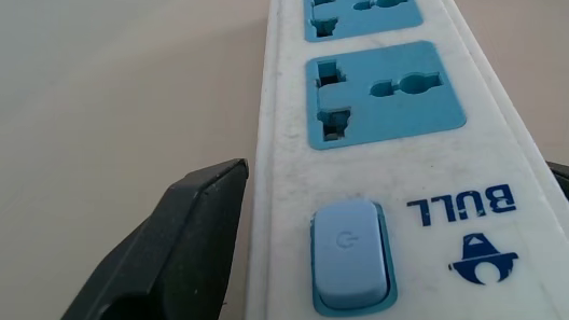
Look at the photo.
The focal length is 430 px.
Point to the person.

I'd need a view that shows the person, and this one doesn't.

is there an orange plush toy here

No.

